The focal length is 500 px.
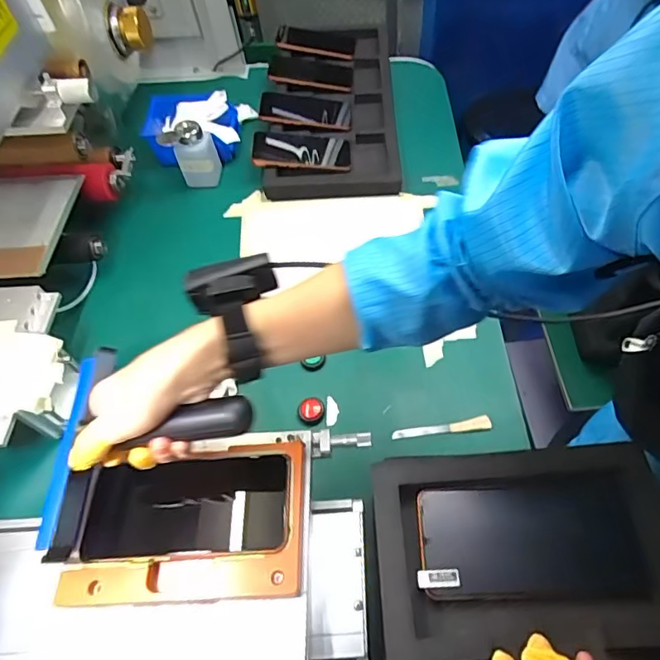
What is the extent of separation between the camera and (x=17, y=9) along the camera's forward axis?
21.26 inches

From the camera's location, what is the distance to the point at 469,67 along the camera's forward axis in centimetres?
126.7

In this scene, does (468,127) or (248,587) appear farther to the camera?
(468,127)

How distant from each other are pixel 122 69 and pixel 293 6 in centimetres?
57.9

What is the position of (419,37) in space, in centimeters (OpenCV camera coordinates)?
(22.4, -72.8, 116.6)

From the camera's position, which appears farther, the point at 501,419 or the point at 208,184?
the point at 208,184

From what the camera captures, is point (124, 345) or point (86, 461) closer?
point (86, 461)

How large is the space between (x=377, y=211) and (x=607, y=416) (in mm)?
427

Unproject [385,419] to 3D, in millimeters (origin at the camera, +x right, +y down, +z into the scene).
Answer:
(67, 102, 593)

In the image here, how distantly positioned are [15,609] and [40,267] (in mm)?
335

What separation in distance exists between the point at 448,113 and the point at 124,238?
0.600 meters

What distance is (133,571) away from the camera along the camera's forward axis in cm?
41.6

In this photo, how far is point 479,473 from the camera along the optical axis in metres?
0.402

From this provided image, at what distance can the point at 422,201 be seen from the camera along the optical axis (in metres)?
0.747

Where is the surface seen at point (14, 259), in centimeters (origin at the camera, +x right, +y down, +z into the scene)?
(-35.3, -8.3, 59.0)

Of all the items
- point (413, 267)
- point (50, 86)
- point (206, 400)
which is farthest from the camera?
point (50, 86)

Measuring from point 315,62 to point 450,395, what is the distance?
68.2 centimetres

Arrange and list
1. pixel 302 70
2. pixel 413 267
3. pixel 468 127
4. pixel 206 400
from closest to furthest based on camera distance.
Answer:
pixel 413 267
pixel 206 400
pixel 302 70
pixel 468 127

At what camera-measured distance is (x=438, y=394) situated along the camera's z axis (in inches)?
23.39

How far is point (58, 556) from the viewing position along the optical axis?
1.289 feet

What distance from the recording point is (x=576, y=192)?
24.9cm

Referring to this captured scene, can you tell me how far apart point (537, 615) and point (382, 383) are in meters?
0.296

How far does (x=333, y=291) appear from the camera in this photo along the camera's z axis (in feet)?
1.194
